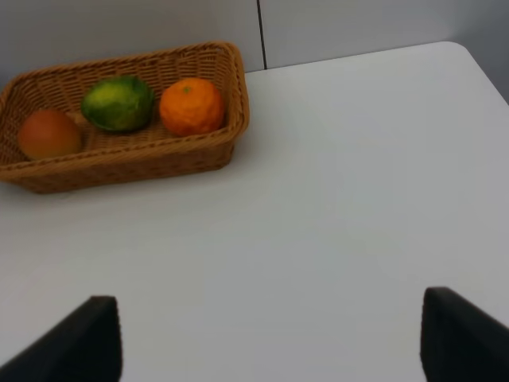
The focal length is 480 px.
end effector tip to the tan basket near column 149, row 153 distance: 39.1 cm
